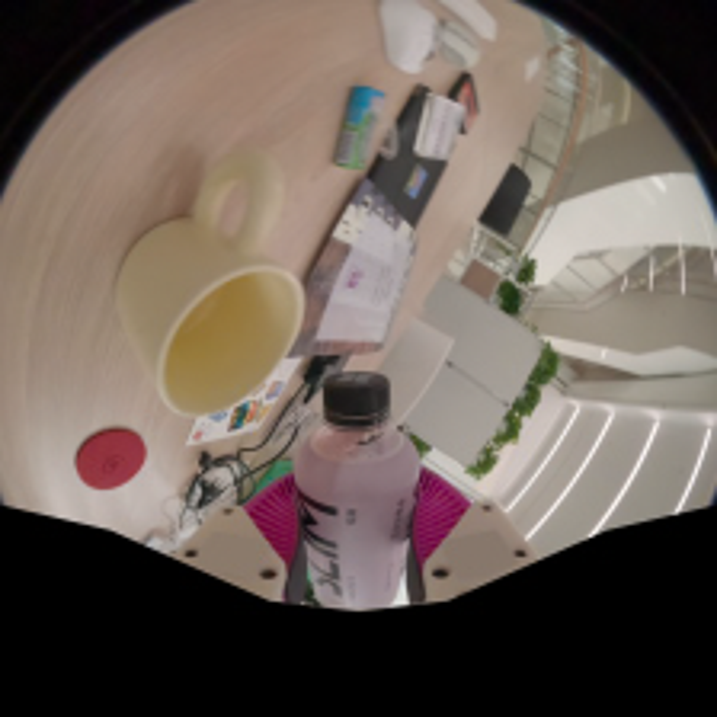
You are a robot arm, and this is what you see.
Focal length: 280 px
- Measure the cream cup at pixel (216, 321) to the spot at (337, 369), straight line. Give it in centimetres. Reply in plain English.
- In the real scene, the cream cup at pixel (216, 321) and the spot at (337, 369) are separated by 30.4 cm, point to point.
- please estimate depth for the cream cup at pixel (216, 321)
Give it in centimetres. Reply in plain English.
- Looking through the camera, the cream cup at pixel (216, 321) is about 16.7 cm away.
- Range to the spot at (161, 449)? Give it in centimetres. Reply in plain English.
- Seen from the camera, the spot at (161, 449) lies at a depth of 22.7 cm.
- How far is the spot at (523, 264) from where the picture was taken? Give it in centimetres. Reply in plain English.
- The camera depth at the spot at (523, 264) is 279.0 cm.
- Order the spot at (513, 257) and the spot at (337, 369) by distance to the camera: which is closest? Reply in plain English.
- Between the spot at (513, 257) and the spot at (337, 369), the one closer to the camera is the spot at (337, 369).
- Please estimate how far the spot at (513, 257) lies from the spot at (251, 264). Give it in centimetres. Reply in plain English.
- The real-world distance between the spot at (513, 257) and the spot at (251, 264) is approximately 353.1 cm.
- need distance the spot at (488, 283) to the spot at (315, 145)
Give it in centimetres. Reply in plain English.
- The actual distance between the spot at (488, 283) and the spot at (315, 145) is close to 318.0 cm.
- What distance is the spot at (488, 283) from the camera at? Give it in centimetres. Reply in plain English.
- The depth of the spot at (488, 283) is 289.9 cm.
